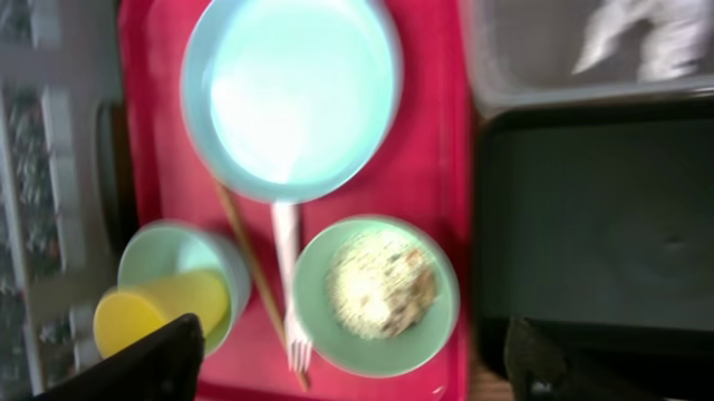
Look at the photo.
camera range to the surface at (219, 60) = 31.4 cm
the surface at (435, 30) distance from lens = 27.1 cm
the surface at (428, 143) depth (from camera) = 28.2 cm
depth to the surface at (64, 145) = 30.3 cm
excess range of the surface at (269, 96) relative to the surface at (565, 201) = 4.7 cm
